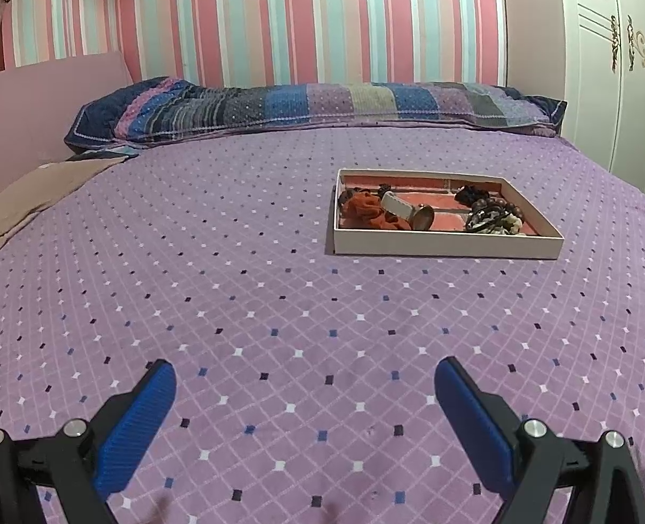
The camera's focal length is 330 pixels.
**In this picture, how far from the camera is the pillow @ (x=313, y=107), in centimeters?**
The pillow @ (x=313, y=107) has a depth from the camera of 112.2 centimeters.

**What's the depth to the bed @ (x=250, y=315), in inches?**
Seen from the camera, the bed @ (x=250, y=315) lies at a depth of 12.5 inches.

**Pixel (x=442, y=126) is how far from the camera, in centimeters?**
The distance from the camera to pixel (x=442, y=126) is 112.0 centimeters.

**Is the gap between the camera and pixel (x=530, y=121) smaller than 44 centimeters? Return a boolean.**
False

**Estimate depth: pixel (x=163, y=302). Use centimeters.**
Pixel (x=163, y=302) sits 33.5 centimeters from the camera.

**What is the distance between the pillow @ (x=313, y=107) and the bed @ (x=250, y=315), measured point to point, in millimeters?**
The distance separating the pillow @ (x=313, y=107) and the bed @ (x=250, y=315) is roughly 1019 millimeters.

